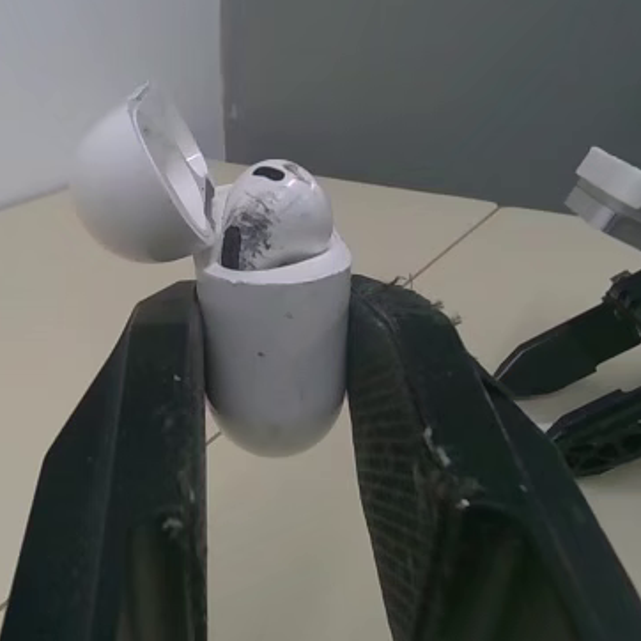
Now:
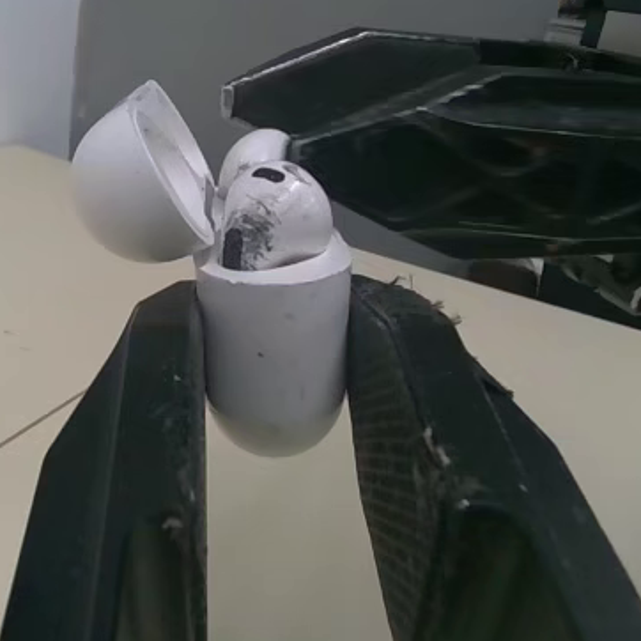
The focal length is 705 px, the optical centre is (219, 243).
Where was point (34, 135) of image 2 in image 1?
hidden
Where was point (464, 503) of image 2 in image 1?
on the gripper
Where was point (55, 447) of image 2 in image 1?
on the gripper
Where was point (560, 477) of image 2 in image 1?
on the gripper
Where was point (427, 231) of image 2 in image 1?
moved
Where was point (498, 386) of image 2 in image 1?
on the gripper
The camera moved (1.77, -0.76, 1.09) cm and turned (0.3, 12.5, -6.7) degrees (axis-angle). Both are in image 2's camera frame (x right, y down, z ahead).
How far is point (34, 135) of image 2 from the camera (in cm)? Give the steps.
In image 1: hidden, so can't triangulate
Estimated depth ≈ 84.5 cm
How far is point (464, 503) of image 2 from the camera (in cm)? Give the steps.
In image 1: it moves with the camera, so can't triangulate
Estimated depth ≈ 5.9 cm
